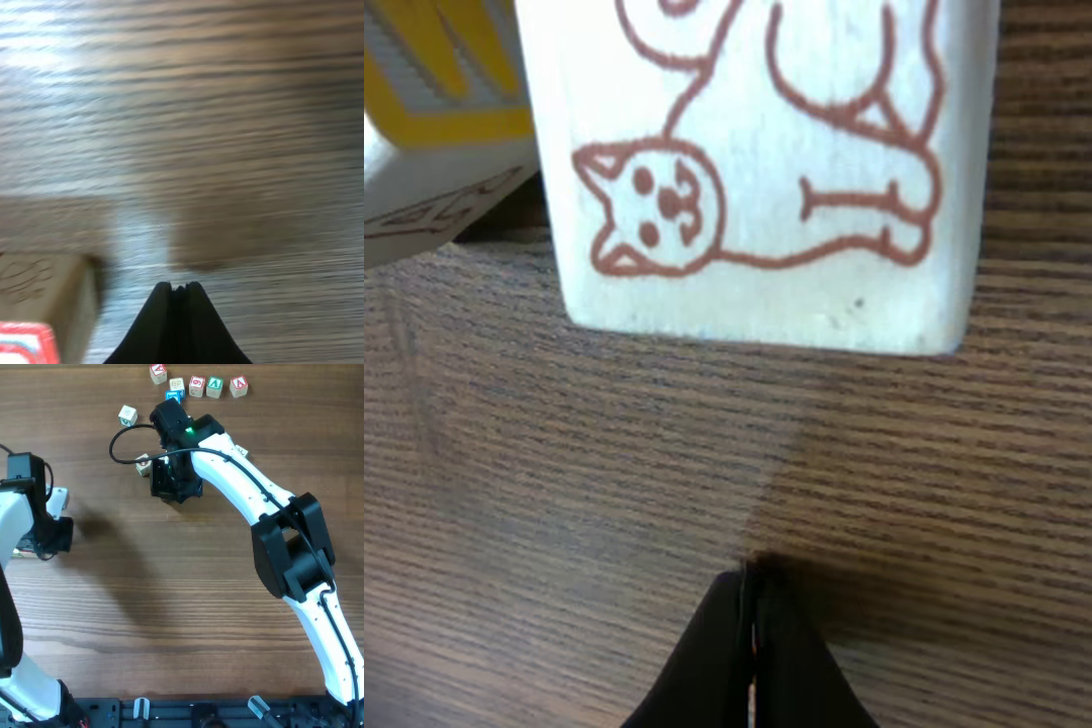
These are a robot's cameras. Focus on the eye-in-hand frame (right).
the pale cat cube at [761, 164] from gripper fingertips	0.07 meters
